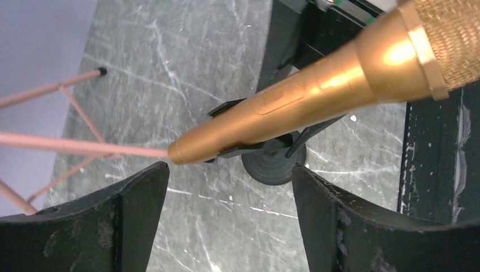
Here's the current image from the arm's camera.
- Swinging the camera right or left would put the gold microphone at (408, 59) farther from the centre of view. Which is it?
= left
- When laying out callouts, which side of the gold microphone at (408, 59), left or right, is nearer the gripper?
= left
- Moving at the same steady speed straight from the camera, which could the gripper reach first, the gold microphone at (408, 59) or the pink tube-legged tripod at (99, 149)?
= the gold microphone
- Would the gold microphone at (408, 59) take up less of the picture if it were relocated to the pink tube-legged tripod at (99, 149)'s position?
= yes
